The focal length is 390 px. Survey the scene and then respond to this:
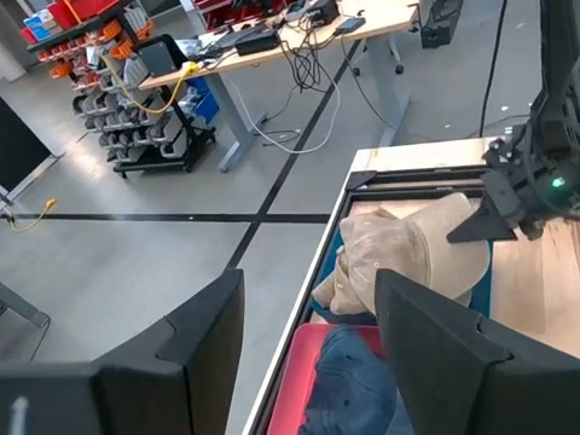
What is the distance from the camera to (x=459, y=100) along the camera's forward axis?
2.637m

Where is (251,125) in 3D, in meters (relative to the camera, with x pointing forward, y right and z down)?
(3.325, -0.327, -0.786)

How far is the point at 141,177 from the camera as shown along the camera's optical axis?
11.721 feet

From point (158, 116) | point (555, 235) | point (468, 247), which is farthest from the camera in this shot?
point (158, 116)

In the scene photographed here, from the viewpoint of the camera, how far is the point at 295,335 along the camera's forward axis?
603mm

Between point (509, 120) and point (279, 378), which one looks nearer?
point (279, 378)

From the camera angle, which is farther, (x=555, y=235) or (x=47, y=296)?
(x=47, y=296)

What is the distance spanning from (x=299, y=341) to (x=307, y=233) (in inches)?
64.05

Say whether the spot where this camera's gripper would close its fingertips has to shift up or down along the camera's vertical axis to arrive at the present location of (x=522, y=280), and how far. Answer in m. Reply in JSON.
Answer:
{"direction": "down", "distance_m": 0.076}

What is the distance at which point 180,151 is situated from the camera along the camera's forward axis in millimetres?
3242

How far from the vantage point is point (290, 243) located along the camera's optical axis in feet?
7.252

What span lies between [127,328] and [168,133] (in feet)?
5.295

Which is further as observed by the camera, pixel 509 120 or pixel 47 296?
pixel 47 296

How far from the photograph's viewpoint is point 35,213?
3887 millimetres

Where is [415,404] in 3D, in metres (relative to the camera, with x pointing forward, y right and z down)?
(0.084, 0.027, 0.040)

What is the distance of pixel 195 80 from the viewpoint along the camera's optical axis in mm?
3804

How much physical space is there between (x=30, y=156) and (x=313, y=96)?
3.761 meters

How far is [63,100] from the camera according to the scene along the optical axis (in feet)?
18.358

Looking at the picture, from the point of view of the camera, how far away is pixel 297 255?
2116 millimetres

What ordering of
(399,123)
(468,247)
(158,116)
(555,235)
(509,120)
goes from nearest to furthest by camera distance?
(468,247), (555,235), (509,120), (399,123), (158,116)

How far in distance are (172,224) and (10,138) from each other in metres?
3.263

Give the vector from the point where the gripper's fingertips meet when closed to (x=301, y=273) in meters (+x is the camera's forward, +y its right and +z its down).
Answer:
(1.901, 0.051, 0.268)

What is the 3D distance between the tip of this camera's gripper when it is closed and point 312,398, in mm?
432

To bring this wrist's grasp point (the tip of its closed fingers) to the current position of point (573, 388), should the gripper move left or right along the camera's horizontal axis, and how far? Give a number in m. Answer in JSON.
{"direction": "right", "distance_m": 0.026}

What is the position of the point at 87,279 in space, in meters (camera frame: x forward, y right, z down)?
(2.674, -1.420, 0.436)

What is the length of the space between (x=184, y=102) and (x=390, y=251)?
3607 mm

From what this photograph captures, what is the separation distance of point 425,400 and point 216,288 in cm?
5.0
